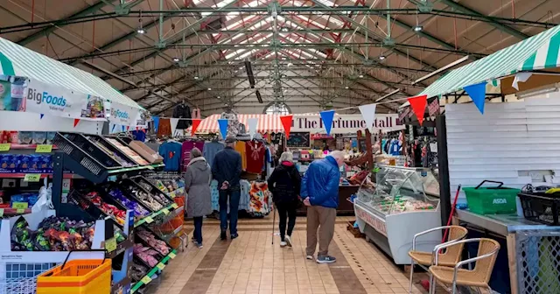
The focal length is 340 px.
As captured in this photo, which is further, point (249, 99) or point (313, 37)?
point (249, 99)

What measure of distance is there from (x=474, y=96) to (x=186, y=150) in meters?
6.31

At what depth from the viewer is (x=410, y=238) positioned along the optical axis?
4273 mm

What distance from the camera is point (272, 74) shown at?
80.1 ft

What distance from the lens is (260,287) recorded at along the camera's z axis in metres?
3.93

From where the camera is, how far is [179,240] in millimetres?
5465

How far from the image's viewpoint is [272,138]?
15.0m

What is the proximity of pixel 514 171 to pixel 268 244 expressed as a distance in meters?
3.76

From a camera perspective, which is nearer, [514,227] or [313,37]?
[514,227]

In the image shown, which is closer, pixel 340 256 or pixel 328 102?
pixel 340 256

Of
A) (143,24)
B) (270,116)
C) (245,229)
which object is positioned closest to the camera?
(245,229)

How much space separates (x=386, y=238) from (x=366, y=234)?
3.24 ft

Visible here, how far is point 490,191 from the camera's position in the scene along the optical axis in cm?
331

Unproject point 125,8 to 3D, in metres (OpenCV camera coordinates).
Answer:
(-3.60, -3.23, 7.89)

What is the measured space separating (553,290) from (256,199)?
19.6 feet

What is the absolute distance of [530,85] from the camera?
12.7 feet

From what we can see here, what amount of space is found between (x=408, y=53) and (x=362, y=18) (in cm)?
314

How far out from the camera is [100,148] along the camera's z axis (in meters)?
3.40

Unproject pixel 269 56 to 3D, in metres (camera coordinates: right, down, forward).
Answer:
(-0.79, -6.57, 24.55)

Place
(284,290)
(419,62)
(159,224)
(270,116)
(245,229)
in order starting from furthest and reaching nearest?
(419,62) → (270,116) → (245,229) → (159,224) → (284,290)

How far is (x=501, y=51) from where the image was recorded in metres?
3.76

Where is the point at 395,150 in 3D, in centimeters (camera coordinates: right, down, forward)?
(313, 8, 921)

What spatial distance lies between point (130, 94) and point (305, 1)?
11.5 metres
